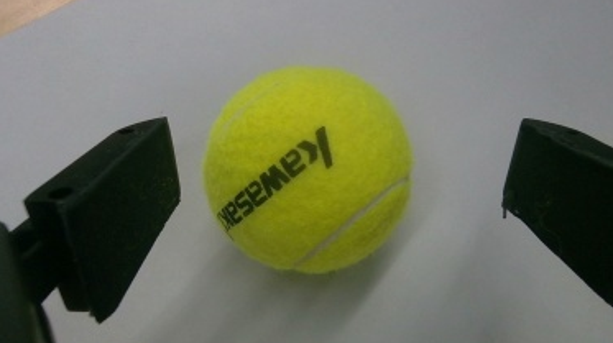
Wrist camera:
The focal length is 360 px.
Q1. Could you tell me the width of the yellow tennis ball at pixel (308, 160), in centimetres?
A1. Approx. 5.9 cm.

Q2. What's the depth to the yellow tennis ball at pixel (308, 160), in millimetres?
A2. Approx. 86 mm.

